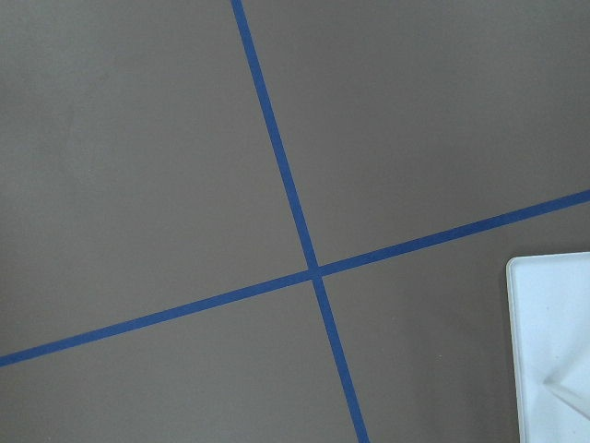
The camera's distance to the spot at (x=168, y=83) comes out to 42.7 centimetres.
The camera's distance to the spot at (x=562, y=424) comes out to 38.9 centimetres.
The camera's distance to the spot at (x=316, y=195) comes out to 41.3 centimetres.
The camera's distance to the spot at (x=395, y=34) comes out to 40.8 centimetres.
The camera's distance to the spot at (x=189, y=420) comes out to 42.3 centimetres.
